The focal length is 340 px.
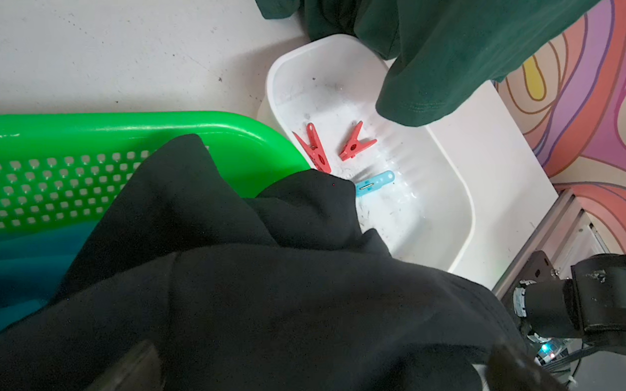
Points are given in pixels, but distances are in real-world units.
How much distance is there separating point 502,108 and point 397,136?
32.8 cm

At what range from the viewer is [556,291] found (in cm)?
37.8

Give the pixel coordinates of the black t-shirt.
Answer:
(254, 291)

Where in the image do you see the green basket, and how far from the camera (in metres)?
(46, 125), 0.168 metres

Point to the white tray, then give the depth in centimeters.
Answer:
(459,209), 37.3 centimeters

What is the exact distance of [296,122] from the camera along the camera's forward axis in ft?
1.194

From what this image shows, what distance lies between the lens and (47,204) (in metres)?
0.200

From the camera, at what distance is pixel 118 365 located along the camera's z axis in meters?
0.087

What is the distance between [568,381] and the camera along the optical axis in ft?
1.470

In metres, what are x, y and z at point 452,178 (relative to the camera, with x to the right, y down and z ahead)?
(0.157, -0.019, 0.371)

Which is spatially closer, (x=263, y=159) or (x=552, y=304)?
(x=263, y=159)

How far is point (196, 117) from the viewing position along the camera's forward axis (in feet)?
0.673

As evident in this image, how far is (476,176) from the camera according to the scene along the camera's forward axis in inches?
19.51

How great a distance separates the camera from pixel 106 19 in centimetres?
29.7

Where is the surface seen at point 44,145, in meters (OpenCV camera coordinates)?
(-0.134, -0.024, 0.169)

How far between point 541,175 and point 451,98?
1.477 ft

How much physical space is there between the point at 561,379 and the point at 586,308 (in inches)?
6.09

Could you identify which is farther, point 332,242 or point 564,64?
point 564,64

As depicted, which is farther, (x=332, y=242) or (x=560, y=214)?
(x=560, y=214)

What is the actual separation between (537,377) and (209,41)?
36.3 cm
